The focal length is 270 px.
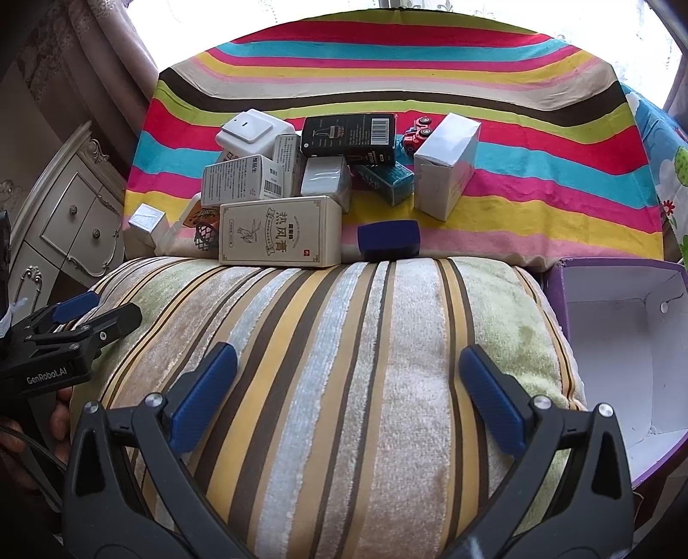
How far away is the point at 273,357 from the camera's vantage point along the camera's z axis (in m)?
0.110

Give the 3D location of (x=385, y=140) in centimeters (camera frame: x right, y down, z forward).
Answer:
(3.0, -10.5, 20.1)

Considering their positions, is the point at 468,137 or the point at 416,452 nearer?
the point at 416,452

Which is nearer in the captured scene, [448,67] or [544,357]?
[544,357]

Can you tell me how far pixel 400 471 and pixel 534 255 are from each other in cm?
21.2

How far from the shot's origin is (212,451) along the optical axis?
7.2 centimetres

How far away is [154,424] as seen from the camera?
52 mm

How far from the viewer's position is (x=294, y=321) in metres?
0.127

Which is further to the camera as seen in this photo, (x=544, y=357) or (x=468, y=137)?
(x=468, y=137)

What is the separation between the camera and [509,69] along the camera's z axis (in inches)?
14.18

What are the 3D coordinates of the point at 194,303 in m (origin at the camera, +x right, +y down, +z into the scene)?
(-0.096, 0.023, 0.144)

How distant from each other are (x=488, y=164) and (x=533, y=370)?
24.9cm

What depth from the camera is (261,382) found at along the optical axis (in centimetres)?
10.0

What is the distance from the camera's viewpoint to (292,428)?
0.272ft

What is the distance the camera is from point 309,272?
0.598 ft

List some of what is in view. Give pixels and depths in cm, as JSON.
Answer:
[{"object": "striped plush cushion", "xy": [344, 366], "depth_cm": 10.3}, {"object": "rainbow-striped cloth", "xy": [538, 181], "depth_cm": 23.6}]

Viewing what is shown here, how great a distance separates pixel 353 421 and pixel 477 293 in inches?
3.78

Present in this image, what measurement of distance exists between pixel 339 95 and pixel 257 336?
43.5 cm
